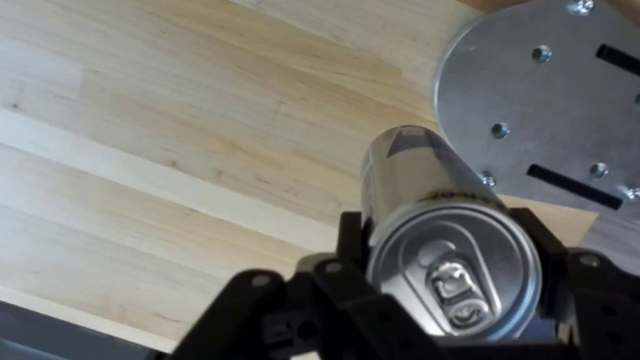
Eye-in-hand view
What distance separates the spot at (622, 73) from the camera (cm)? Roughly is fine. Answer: 38
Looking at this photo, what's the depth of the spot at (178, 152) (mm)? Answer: 460
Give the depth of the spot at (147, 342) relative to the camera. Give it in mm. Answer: 547
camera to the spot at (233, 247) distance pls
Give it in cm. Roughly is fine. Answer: 49
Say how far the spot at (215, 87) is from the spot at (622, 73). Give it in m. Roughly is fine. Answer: 0.35
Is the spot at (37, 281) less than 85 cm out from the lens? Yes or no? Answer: Yes
